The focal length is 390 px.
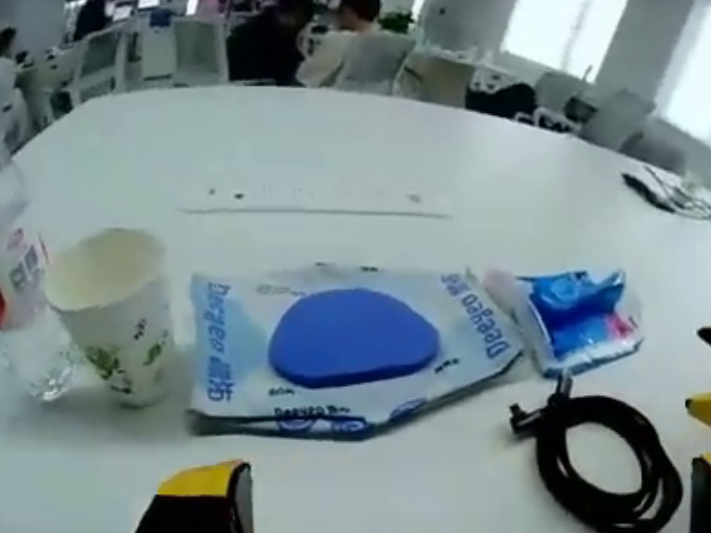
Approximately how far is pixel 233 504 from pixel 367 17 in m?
2.052

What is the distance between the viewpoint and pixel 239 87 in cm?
82.3

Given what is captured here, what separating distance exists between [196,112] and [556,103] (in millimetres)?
2546

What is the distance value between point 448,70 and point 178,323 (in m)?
3.265

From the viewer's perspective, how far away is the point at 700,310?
0.350 m

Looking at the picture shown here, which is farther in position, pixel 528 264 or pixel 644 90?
pixel 644 90

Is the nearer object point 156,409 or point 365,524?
point 365,524

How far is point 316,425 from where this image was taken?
0.195 m

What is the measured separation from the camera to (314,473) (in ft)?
0.589

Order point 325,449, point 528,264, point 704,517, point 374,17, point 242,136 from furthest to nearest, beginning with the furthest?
point 374,17 > point 242,136 > point 528,264 > point 325,449 > point 704,517

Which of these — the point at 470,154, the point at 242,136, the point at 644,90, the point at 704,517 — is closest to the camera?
the point at 704,517

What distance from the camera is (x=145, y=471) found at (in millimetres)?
164

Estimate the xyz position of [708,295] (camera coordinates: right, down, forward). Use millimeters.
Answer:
(497, 31, 384)

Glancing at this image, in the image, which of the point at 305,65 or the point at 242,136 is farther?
the point at 305,65

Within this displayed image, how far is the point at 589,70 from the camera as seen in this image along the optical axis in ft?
7.963

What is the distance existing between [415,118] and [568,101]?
2034 millimetres

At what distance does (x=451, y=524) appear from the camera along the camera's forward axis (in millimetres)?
159

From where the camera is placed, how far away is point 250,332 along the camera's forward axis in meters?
0.239

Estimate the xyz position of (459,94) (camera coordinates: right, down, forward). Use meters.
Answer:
(0.765, -1.424, 2.877)

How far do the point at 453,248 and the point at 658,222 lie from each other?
52.4 cm

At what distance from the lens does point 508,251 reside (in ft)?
1.243

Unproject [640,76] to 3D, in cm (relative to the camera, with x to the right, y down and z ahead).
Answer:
(187.9, -144.7, 195.9)

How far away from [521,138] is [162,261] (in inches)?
33.66
